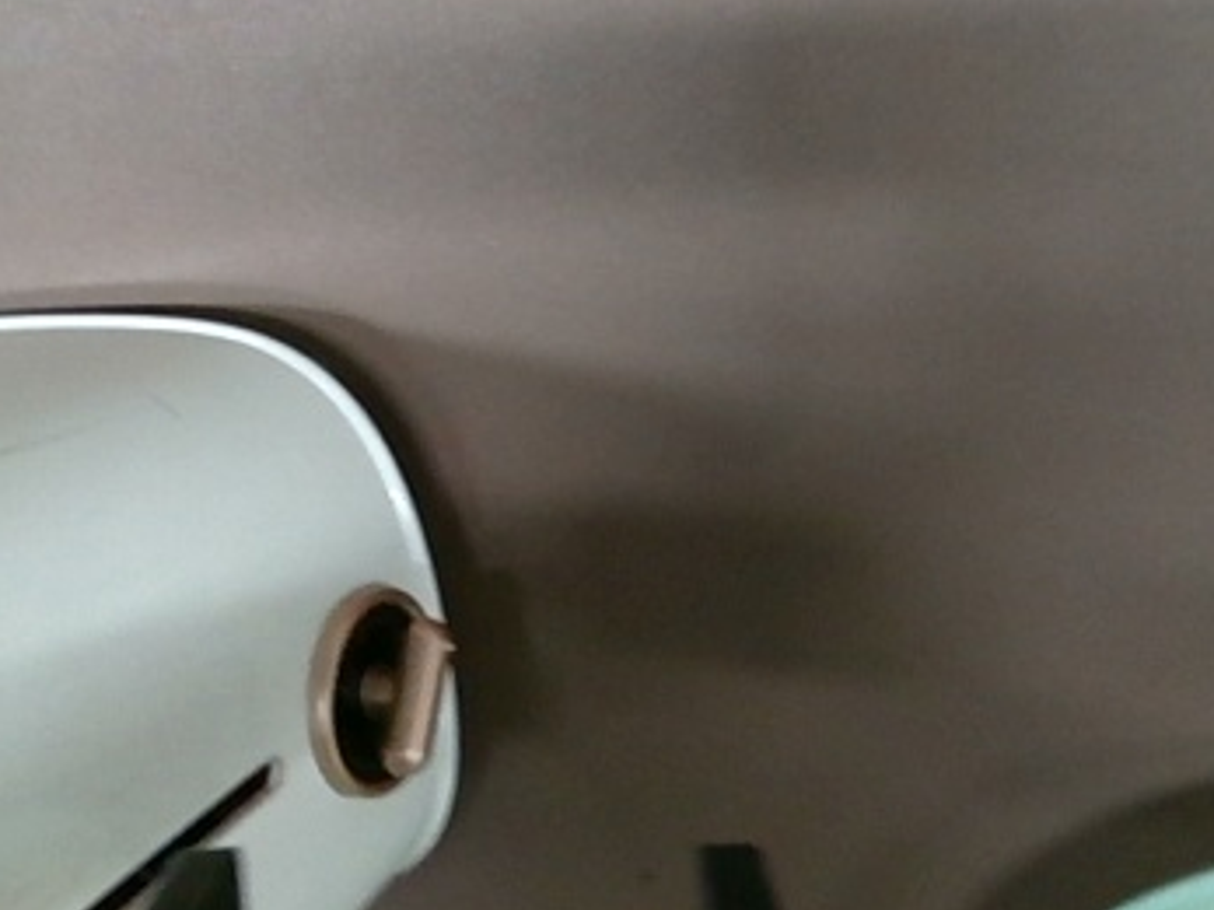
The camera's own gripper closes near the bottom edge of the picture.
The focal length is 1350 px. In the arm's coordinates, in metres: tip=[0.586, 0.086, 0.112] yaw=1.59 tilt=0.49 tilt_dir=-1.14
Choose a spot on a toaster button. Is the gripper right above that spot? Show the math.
Toaster button: pixel (383, 687)
Spot straight below the gripper: (796, 507)
Gap right in the image ≈ -0.067 m
Gap up in the image ≈ -0.031 m
Image right, in the arm's axes = (cos(yaw), sin(yaw)) = (cos(1.59), sin(1.59)) = (-0.019, 1.000)
Image up, in the arm's axes = (-sin(yaw), cos(yaw)) = (-1.000, -0.019)
Move = gap right × image right + gap up × image up = -0.067 × (-0.019, 1.000) + (-0.031) × (-1.000, -0.019) = (0.032, -0.066) m
New position = tip + move = (0.586, 0.086) + (0.032, -0.066) = (0.618, 0.020) m
Distance to move = √(0.032² + (-0.066)²) = 0.073 m
Lined up (within 0.02 m)? 0.073 ≥ 0.02, so no
